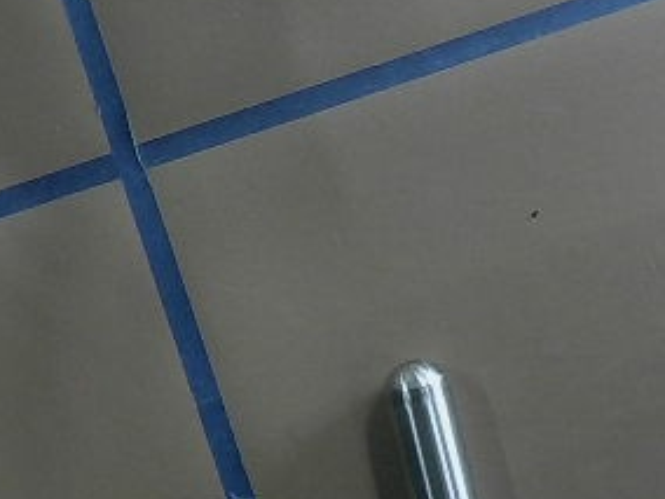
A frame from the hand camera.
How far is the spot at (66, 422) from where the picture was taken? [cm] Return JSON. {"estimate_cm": 41.6}
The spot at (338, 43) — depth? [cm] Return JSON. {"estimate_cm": 40.3}
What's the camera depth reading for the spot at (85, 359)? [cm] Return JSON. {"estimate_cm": 41.5}
